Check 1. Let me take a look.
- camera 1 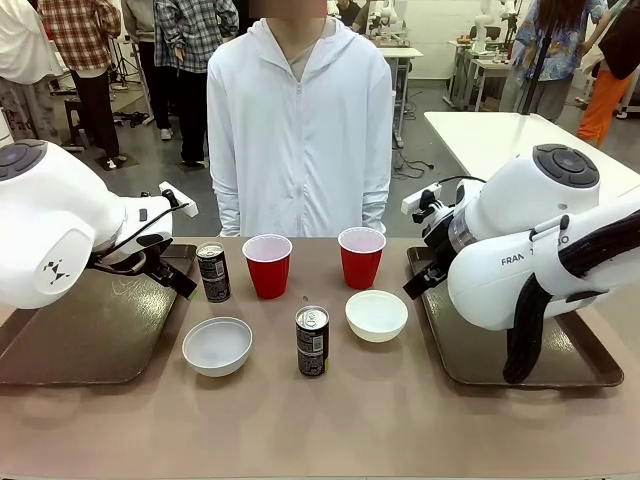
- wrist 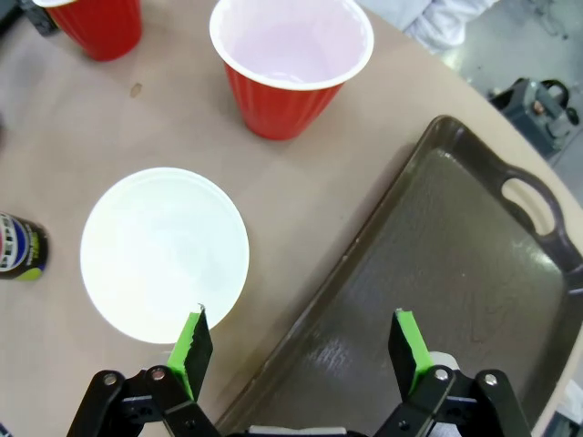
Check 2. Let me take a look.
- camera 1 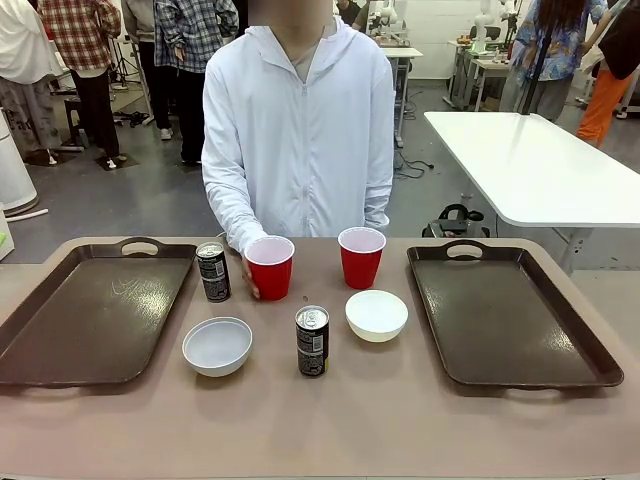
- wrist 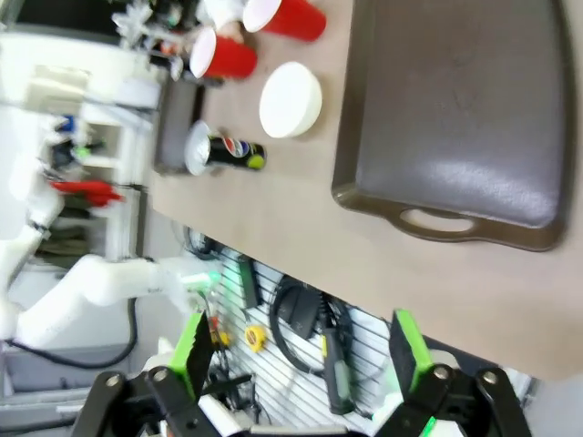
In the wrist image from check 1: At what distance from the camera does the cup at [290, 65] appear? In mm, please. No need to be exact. 258 millimetres.
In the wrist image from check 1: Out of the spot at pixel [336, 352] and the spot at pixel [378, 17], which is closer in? The spot at pixel [336, 352] is nearer.
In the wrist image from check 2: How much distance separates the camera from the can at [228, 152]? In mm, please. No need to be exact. Somewhere near 517 millimetres.
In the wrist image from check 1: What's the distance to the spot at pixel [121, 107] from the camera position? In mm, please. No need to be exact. Estimated at 254 millimetres.
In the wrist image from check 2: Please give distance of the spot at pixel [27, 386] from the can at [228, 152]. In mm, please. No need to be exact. Roughly 4794 millimetres.
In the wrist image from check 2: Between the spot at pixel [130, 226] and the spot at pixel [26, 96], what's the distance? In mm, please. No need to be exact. That's roughly 2129 millimetres.
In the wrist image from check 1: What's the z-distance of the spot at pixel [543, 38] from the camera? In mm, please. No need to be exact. That's 1292 millimetres.
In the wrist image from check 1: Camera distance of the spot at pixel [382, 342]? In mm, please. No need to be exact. Depth: 245 millimetres.
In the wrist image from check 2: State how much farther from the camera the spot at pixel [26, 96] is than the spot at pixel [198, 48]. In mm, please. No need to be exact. 2162 millimetres, approximately.
